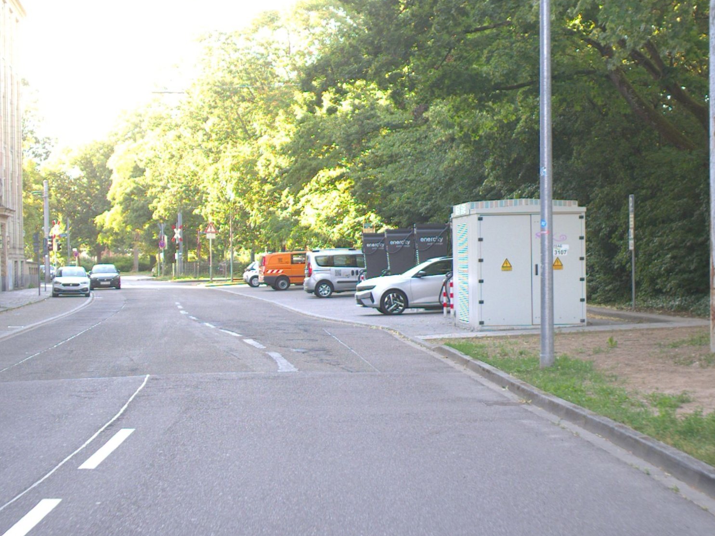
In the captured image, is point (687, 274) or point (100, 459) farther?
point (687, 274)

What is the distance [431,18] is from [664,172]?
8.13 metres

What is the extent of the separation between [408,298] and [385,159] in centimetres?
2336

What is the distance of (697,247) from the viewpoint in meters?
36.1

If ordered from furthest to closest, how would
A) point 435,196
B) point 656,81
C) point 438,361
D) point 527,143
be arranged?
1. point 435,196
2. point 527,143
3. point 656,81
4. point 438,361

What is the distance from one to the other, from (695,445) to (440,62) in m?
27.0

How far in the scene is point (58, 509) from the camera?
9.94 metres

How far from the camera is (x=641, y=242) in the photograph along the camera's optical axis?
1471 inches

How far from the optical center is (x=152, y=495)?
10.5 m

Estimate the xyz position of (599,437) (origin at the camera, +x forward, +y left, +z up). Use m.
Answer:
(13.98, -2.05, -1.42)

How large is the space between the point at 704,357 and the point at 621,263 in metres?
20.9

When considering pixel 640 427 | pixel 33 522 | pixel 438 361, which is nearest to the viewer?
pixel 33 522

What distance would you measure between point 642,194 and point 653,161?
1.02 metres

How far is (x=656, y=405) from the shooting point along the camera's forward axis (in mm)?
15741

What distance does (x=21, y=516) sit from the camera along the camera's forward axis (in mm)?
9593

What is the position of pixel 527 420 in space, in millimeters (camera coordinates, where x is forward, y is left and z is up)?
(15513, -1596, -1421)

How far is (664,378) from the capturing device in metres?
19.0

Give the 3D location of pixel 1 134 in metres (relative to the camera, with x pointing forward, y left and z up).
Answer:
(75.83, 16.39, 6.11)

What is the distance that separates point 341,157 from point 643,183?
3541 centimetres

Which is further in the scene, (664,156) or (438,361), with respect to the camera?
(664,156)

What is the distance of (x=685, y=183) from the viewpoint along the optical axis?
37.6 metres

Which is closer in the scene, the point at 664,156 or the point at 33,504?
the point at 33,504

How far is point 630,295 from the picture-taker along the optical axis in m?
41.8
